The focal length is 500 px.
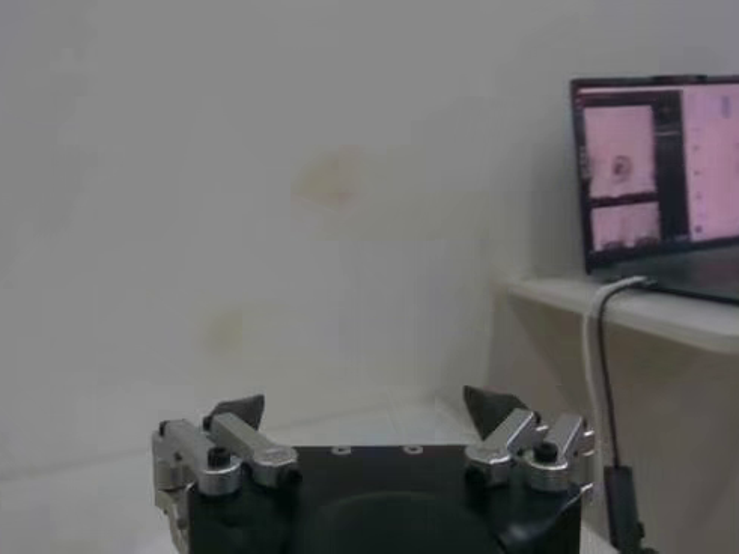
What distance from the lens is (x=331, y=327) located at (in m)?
0.665

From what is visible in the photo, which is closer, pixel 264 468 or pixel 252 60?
pixel 264 468

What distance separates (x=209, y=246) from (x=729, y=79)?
0.767 m

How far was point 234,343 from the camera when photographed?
0.627m

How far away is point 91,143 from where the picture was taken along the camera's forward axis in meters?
0.555

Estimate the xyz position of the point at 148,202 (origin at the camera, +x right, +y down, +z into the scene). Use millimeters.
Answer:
(-266, -89, 580)

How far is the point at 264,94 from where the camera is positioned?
24.01 inches

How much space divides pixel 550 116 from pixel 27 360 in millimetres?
764

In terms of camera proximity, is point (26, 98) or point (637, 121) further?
point (637, 121)

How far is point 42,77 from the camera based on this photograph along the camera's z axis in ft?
1.752

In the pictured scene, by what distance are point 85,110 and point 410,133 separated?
0.399m

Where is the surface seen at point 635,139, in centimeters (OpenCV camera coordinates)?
(35.5, -18.4, 68.3)

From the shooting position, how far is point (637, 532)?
1.545ft

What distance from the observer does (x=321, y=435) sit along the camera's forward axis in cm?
61.6

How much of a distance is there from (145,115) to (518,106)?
1.643 feet

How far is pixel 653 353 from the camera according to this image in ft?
2.650

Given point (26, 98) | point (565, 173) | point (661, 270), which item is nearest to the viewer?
point (26, 98)

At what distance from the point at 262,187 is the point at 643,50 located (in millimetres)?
619

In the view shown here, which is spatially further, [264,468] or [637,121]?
[637,121]

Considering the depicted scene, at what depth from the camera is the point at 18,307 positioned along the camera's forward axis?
0.548m

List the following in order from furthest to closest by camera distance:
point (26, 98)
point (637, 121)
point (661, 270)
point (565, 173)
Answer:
point (565, 173), point (637, 121), point (661, 270), point (26, 98)

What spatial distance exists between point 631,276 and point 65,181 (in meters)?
0.666

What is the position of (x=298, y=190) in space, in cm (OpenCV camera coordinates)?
(-9.2, -11.0, 63.4)
